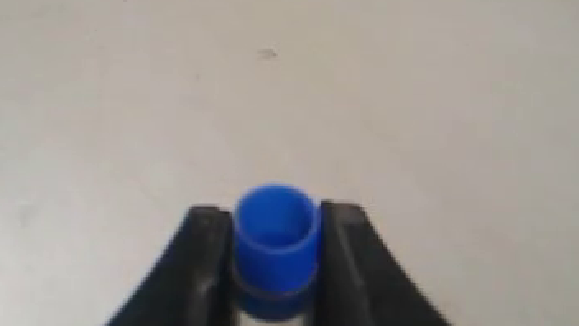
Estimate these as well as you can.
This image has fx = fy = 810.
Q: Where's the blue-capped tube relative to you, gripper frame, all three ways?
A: right 0 millimetres / up 9 millimetres / back 11 millimetres
